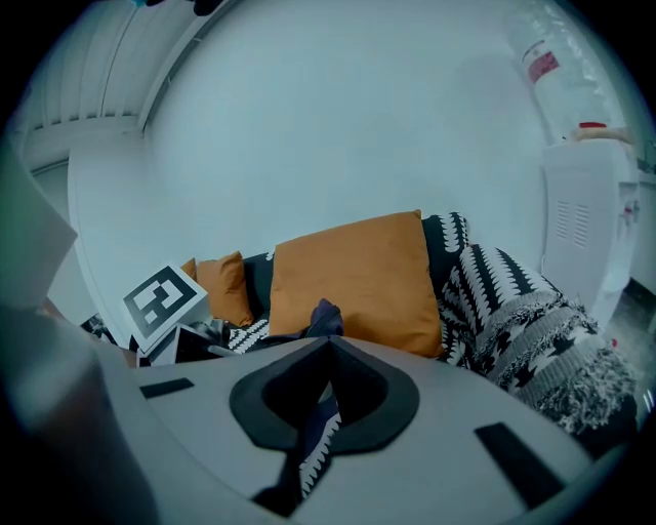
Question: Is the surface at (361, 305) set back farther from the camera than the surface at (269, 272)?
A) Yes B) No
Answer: B

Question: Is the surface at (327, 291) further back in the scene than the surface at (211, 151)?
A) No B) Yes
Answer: A

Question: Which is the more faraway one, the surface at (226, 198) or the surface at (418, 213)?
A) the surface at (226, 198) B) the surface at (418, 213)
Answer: A

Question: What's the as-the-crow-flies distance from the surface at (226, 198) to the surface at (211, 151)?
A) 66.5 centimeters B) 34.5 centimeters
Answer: B

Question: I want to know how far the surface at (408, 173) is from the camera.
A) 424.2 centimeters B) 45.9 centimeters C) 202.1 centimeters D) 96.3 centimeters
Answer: B

